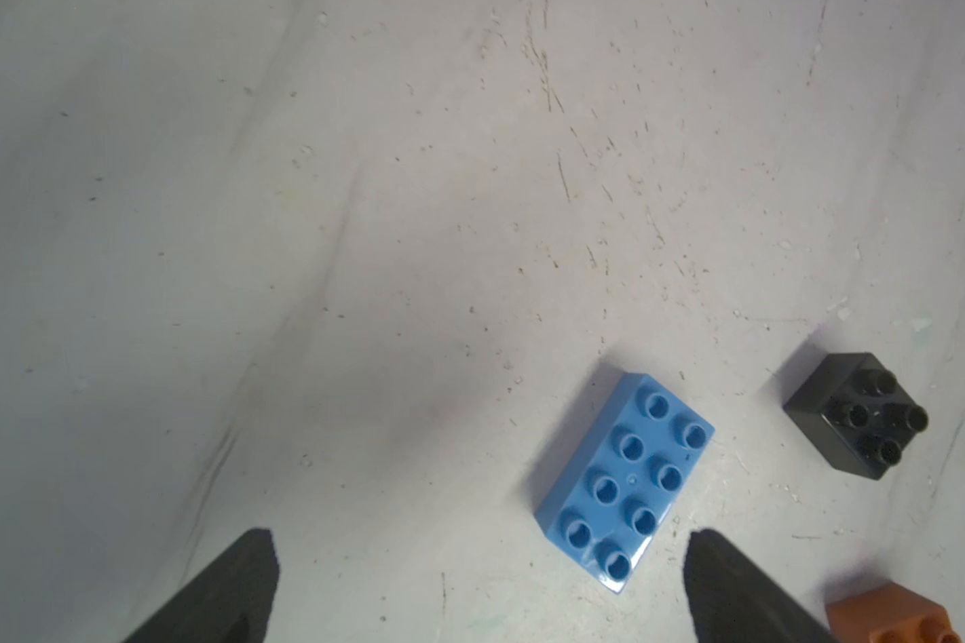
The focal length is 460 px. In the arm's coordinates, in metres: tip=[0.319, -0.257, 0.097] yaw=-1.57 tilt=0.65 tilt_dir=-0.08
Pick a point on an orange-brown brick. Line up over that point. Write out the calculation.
Orange-brown brick: at (894, 627)
Going straight down, the gripper lands at: (474, 480)
Error right in the picture ≈ 0.147 m
Error up in the picture ≈ -0.045 m
Picture right, in the arm's axes = (cos(yaw), sin(yaw)) = (cos(-1.57), sin(-1.57)) = (0.001, -1.000)
Picture up, in the arm's axes = (-sin(yaw), cos(yaw)) = (1.000, 0.001)
Move = error right * picture right + error up * picture up = 0.147 * (0.001, -1.000) + (-0.045) * (1.000, 0.001) = (-0.045, -0.147) m
Target = tip + move = (0.319, -0.257) + (-0.045, -0.147) = (0.274, -0.404) m
Length of the move = sqrt((-0.045)^2 + (-0.147)^2) = 0.154 m
Lined up before the move (within 0.02 m)? 0.154 >= 0.02, so no
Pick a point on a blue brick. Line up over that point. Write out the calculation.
Blue brick: at (609, 502)
Going straight down, the gripper lands at: (474, 480)
Error right in the picture ≈ 0.045 m
Error up in the picture ≈ -0.003 m
Picture right, in the arm's axes = (cos(yaw), sin(yaw)) = (cos(-1.57), sin(-1.57)) = (0.001, -1.000)
Picture up, in the arm's axes = (-sin(yaw), cos(yaw)) = (1.000, 0.001)
Move = error right * picture right + error up * picture up = 0.045 * (0.001, -1.000) + (-0.003) * (1.000, 0.001) = (-0.003, -0.045) m
Target = tip + move = (0.319, -0.257) + (-0.003, -0.045) = (0.316, -0.302) m
Length of the move = sqrt((-0.003)^2 + (-0.045)^2) = 0.045 m
Lined up before the move (within 0.02 m)? 0.045 >= 0.02, so no
